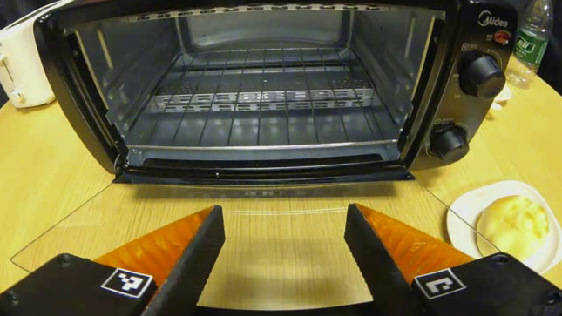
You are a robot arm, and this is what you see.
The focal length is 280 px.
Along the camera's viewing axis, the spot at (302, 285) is 19.1 cm out.
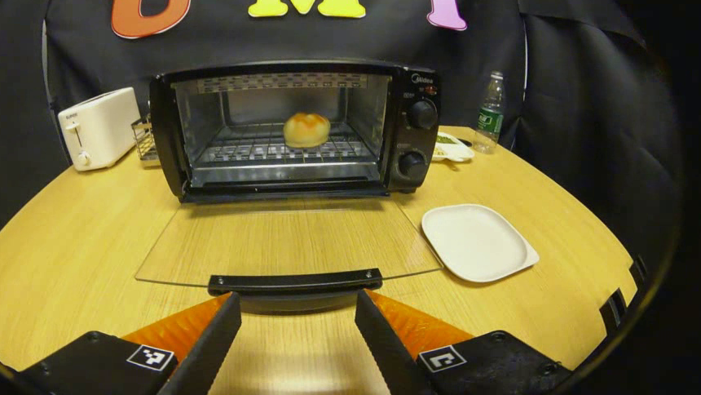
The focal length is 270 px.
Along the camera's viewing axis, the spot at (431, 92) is 26.7 cm out.
